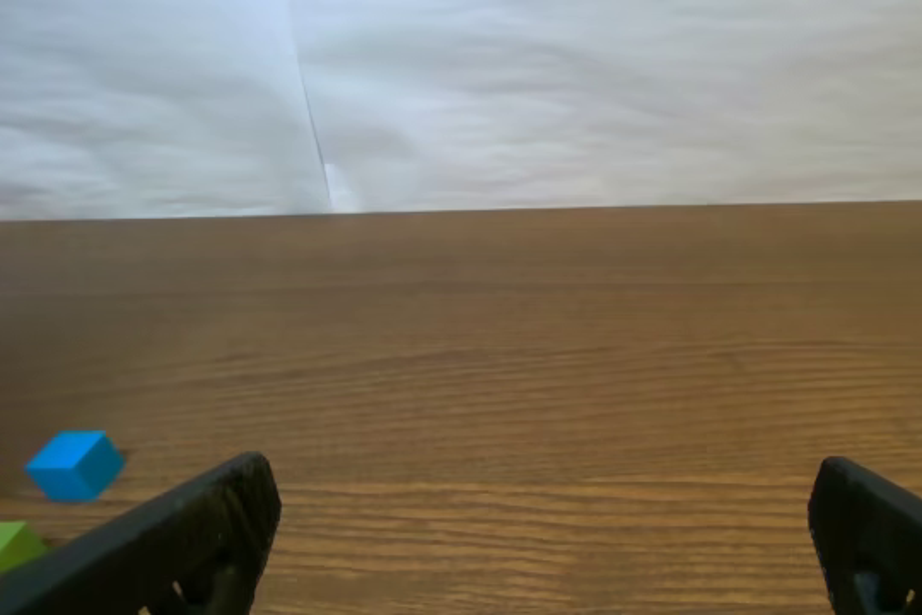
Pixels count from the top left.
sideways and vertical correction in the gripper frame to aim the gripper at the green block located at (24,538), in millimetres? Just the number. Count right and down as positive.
(-245, 144)
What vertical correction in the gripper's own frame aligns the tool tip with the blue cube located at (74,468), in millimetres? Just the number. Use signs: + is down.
139
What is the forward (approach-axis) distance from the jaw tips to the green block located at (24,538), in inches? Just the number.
4.1
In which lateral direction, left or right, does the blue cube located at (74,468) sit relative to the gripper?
left
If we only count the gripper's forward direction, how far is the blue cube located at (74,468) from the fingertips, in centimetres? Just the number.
14.3
